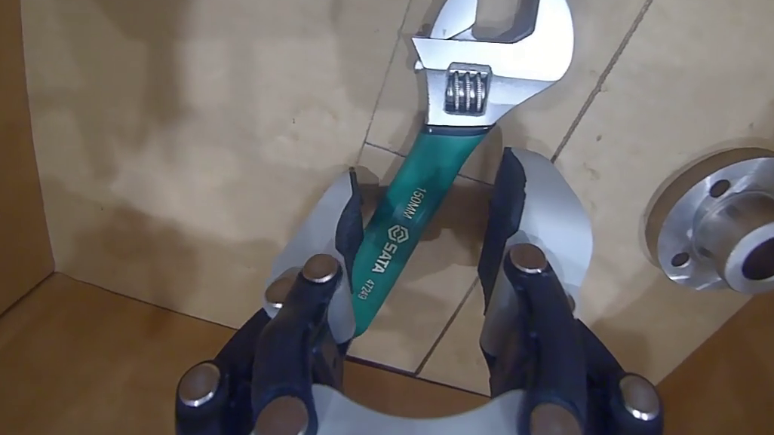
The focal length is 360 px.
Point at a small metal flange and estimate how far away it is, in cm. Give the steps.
Location: (735, 230)
Endpoints: (728, 148), (728, 288)
Size in the image = 288 - 148 = 140 px
Physical size ≈ 4.4 cm
Distance from the camera = focal length * physical size / size in the image = 360 * 4.4 / 140 = 11.3 cm
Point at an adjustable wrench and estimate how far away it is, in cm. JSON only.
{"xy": [443, 128], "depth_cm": 10.6}
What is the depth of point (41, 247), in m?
0.14
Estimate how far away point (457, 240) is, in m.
0.14
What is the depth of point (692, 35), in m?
0.09
